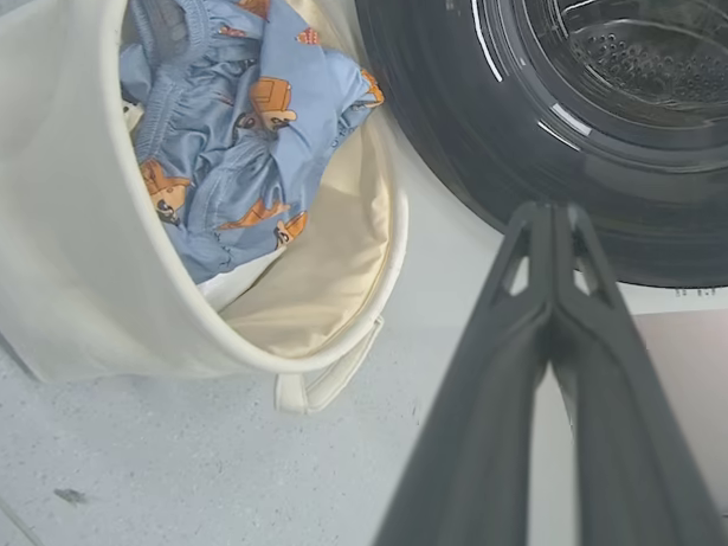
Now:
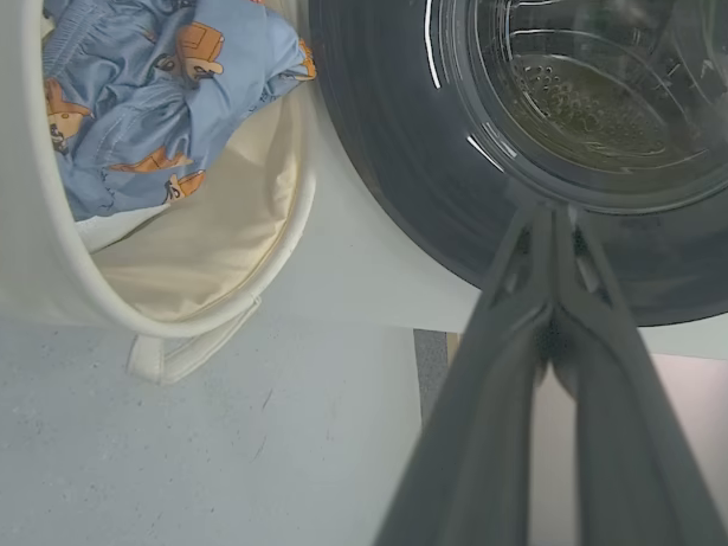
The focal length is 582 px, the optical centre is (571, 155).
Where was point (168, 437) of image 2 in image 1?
[342, 454]
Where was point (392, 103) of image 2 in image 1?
[463, 109]
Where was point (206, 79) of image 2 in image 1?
[283, 128]
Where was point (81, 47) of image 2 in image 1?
[170, 125]
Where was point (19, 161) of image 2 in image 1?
[136, 241]
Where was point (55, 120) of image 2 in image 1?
[161, 196]
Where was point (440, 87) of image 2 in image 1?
[502, 80]
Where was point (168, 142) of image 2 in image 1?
[264, 194]
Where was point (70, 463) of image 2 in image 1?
[262, 491]
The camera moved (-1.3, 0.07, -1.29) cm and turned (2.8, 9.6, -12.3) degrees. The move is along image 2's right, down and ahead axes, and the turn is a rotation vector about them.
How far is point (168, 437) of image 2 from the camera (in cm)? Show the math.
Same point in image 1: (342, 454)
Lens distortion: too large to triangulate
Depth by eye ≈ 66.9 cm
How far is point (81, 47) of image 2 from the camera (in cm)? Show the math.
Same point in image 1: (170, 125)
Lens distortion: too large to triangulate
Depth by eye ≈ 30.1 cm
